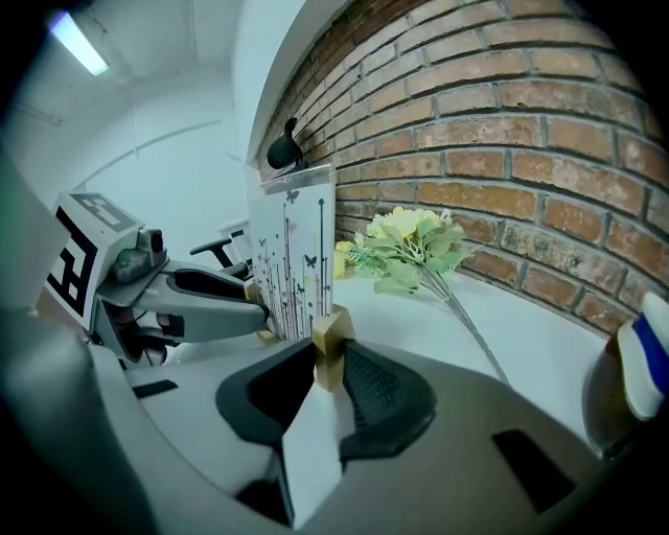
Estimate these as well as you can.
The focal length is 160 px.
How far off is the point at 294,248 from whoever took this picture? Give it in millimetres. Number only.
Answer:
97
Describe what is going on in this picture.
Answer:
A gripper reaches over a white surface next to a brick wall, with its dark fingertips around a small wooden piece attached to an upright panel decorated with butterflies and thin stems. A bunch of artificial-looking flowers with green leaves lies nearby. On the left is another gripper-like device carrying a black and white square pattern.
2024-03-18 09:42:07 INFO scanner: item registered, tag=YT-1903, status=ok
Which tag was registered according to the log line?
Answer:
YT-1903
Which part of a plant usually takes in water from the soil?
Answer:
The roots
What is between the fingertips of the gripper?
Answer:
A small wooden piece on an upright panel
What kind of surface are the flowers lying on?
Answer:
A plain white surface
